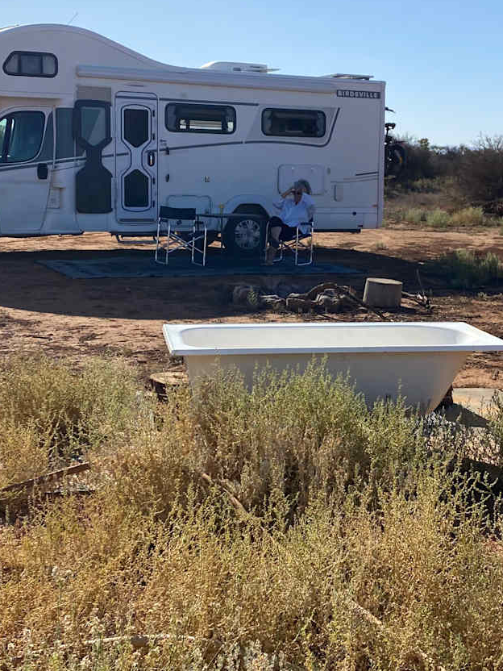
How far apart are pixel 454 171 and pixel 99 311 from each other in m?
28.7

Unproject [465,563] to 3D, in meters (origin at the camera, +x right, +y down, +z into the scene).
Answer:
(0.80, 0.84, 3.34)

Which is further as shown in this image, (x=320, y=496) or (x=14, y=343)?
(x=14, y=343)

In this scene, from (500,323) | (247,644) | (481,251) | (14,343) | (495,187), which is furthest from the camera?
(495,187)

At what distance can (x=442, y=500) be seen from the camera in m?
4.72

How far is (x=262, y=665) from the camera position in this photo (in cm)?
270

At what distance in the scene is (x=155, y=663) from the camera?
9.14 feet

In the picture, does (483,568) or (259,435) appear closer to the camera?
(483,568)

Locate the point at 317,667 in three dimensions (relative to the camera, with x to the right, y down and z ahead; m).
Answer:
(0.21, 1.04, 2.88)

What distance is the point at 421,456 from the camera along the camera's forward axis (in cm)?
467

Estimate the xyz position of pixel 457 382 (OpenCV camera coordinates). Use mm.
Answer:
(1810, 410, 7763)

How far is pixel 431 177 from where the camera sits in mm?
37109

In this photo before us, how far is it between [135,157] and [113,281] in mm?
2405

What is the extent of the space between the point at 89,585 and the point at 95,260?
38.6ft

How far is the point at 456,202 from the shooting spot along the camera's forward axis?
30.3 meters

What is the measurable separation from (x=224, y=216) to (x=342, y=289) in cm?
364

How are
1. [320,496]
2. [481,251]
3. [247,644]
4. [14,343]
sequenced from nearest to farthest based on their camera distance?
1. [247,644]
2. [320,496]
3. [14,343]
4. [481,251]

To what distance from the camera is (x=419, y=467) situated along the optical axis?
4.42 metres

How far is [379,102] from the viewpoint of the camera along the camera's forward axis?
14.9m

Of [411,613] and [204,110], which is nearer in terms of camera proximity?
[411,613]

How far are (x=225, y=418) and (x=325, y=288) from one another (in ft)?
21.7

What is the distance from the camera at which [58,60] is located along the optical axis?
43.1 feet

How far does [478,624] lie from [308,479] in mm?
1669
